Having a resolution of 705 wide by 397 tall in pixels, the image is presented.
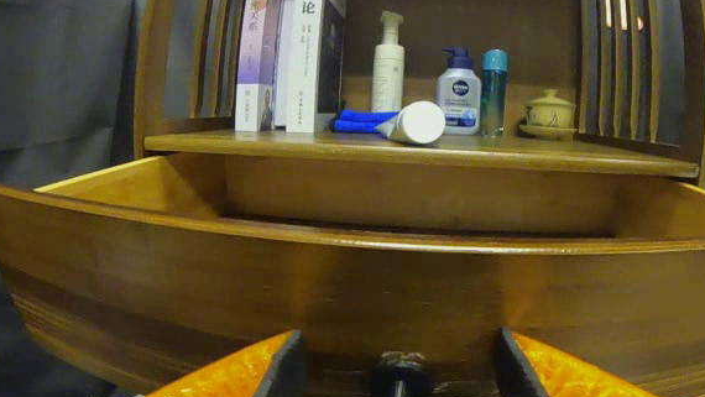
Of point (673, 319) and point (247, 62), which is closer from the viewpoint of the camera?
point (673, 319)

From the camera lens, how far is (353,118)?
0.495 metres

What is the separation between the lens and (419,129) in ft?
1.040

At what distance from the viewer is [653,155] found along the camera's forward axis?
35.4 cm

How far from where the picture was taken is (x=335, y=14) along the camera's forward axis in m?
0.508

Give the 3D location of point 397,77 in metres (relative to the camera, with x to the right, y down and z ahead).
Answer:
(0.059, -0.192, 0.536)

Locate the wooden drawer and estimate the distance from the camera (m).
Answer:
(402, 288), 0.139 m

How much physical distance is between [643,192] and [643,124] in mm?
120

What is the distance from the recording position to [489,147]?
0.352 m

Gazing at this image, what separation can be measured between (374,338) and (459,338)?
3.2cm

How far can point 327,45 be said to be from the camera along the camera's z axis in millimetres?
485

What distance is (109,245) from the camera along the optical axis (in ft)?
0.516

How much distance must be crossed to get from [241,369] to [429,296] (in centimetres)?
7.1

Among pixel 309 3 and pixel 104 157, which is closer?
pixel 309 3

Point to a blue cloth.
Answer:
(360, 118)

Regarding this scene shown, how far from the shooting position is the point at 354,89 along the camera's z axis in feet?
2.130

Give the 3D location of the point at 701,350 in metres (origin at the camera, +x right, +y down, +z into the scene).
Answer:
(0.166, 0.091, 0.129)

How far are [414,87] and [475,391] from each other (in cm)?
57.8

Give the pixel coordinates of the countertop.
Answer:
(625, 155)

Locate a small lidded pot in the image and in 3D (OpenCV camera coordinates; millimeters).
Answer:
[549, 113], at (279, -140, 518)

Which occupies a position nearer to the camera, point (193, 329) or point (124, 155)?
point (193, 329)

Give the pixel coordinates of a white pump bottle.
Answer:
(387, 63)
